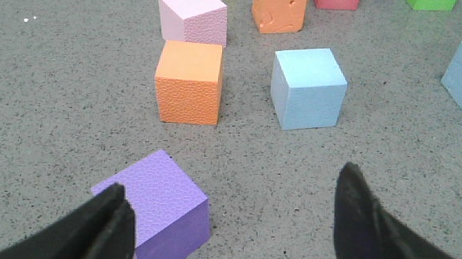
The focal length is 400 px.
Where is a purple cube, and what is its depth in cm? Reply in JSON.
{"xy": [169, 204], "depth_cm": 27.4}
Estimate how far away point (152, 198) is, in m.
0.277
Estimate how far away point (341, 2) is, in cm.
58.2
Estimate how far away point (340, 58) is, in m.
0.506
